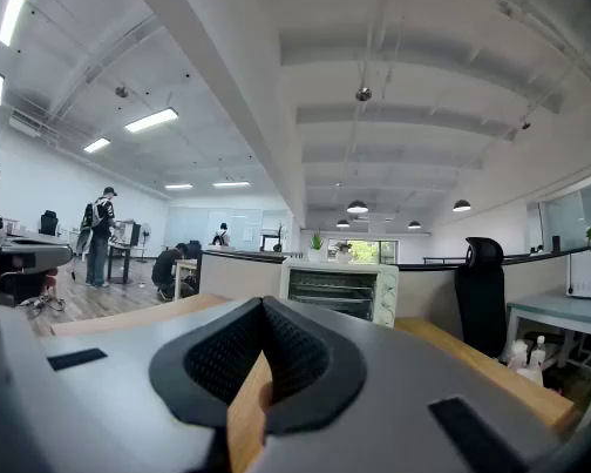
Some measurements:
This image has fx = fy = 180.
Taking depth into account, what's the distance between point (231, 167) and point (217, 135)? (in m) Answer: 1.44
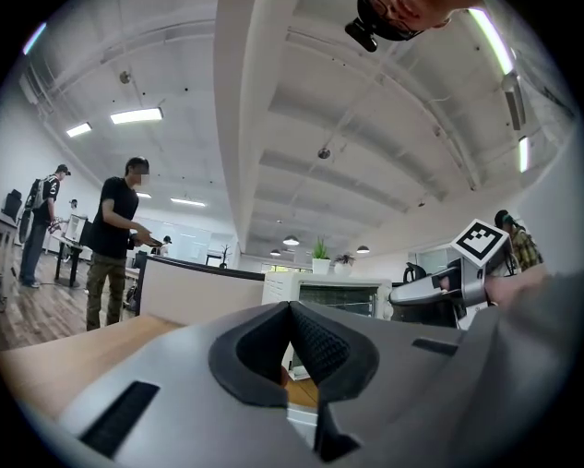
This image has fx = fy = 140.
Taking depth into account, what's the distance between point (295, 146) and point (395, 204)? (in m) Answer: 3.98
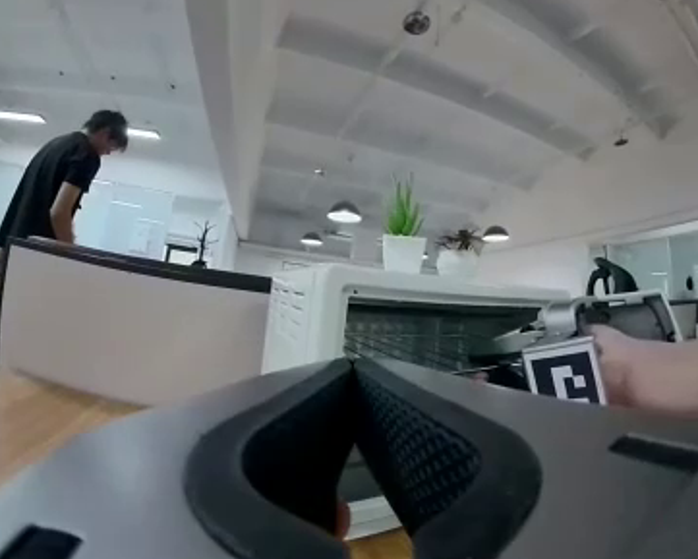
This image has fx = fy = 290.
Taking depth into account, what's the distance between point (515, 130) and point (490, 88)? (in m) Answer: 1.05
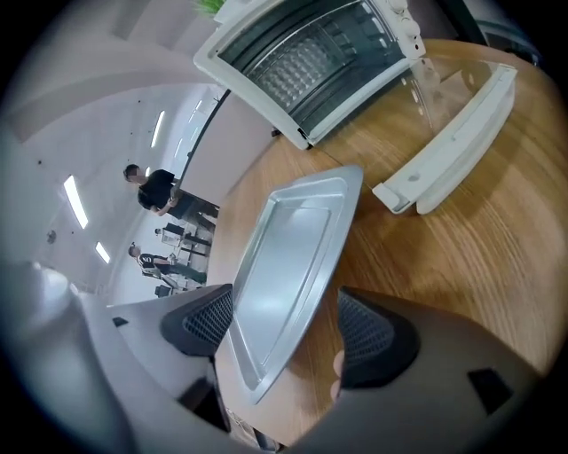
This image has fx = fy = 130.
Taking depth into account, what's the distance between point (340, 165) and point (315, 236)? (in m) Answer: 0.12
